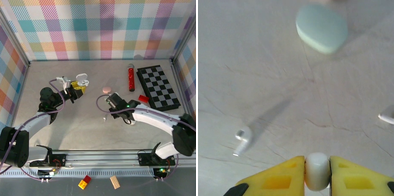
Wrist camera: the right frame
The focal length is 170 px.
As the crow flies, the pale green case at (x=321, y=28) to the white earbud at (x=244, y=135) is one hundred forty-two millimetres.
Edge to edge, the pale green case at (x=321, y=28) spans fifty-nine millimetres.
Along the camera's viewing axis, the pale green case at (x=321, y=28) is one hundred seventy-eight millimetres out.
